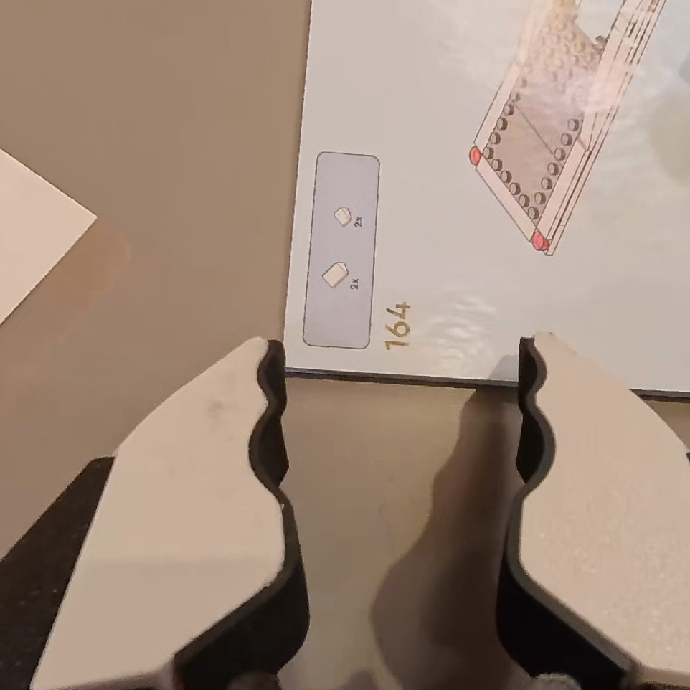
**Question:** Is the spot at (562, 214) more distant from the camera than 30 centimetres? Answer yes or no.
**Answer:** no

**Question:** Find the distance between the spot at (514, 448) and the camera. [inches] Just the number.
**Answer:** 5.8

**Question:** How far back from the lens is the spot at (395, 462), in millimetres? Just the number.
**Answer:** 147

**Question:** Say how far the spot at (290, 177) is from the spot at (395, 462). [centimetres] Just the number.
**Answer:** 8.3

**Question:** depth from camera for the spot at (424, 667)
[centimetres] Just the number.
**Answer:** 13.5

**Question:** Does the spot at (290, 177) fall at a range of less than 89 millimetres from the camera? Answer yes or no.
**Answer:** no

